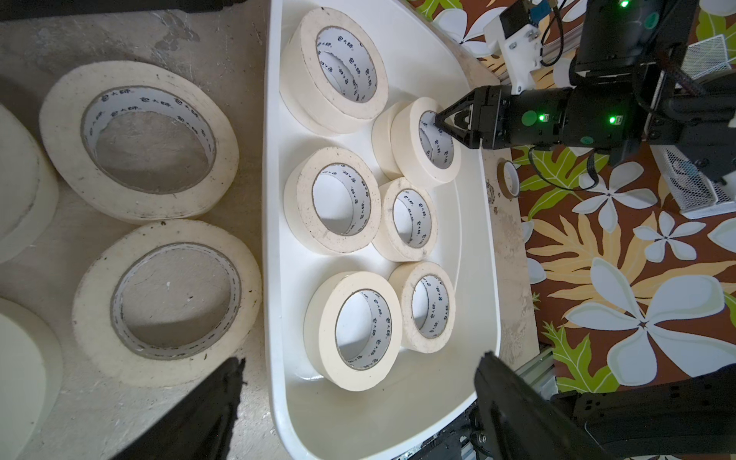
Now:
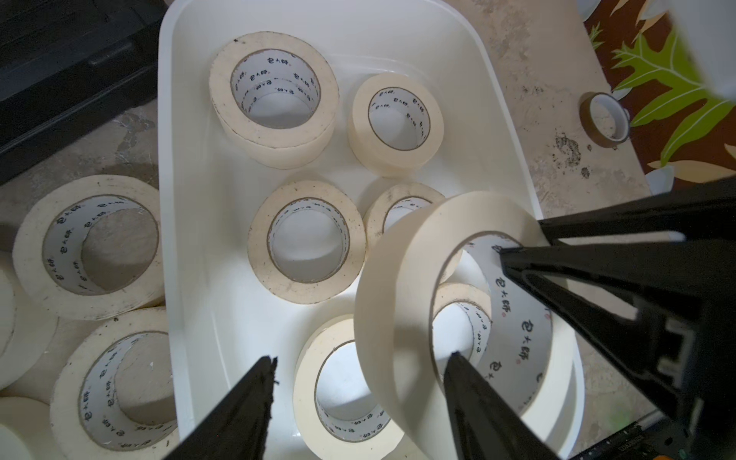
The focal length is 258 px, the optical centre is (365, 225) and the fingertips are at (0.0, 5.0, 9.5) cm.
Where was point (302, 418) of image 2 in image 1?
[323, 346]
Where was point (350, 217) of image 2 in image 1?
[373, 190]
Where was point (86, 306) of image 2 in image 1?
[130, 201]
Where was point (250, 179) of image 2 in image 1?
[295, 132]
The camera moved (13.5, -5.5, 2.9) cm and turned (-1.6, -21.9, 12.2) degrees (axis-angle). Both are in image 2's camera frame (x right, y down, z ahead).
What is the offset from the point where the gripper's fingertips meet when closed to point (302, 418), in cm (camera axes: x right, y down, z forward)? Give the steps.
Match in image 1: (323, 346)
Lens distortion: small
With the camera's turn undone = (323, 346) rotated by (1.6, 21.9, -12.2) degrees = (449, 336)
Shift in x = 449 - 302 = 147 px
Pixels from centre = 449 - 365 = 84 px
Depth = (focal length × move right - pixels from centre × move ahead) / shift = (258 × 13.5 - 84 × 2.9) / 147 = (3483 - 243.6) / 147 = 3239.4 / 147 = 22.0 cm
Right of the camera ≈ -5.4 cm
Down from the camera ≈ 15.4 cm
Offset = (right, down, depth) - fingertips = (-5.4, 15.4, 22.0) - (0.0, 5.0, 9.5) = (-5.4, 10.4, 12.5) cm
Between the fingers? no
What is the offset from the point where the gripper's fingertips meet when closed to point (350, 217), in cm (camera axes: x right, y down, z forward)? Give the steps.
Match in image 1: (373, 190)
Lens distortion: small
With the camera's turn undone = (373, 190) rotated by (1.6, 21.9, -12.2) degrees = (468, 167)
Shift in x = 468 - 350 = 118 px
Pixels from centre = 468 - 365 = 103 px
Depth = (focal length × move right - pixels from centre × move ahead) / shift = (258 × 13.5 - 103 × 2.9) / 118 = (3483 - 298.7) / 118 = 3184.3 / 118 = 27.0 cm
Right of the camera = (x - centre x) × depth / focal length = (350 - 365) × 27.0 / 258 = -1.6 cm
Down from the camera = (y - centre y) × depth / focal length = (217 - 225) × 27.0 / 258 = -0.8 cm
Offset = (right, down, depth) - fingertips = (-1.6, -0.8, 27.0) - (0.0, 5.0, 9.5) = (-1.6, -5.8, 17.5) cm
Between the fingers? no
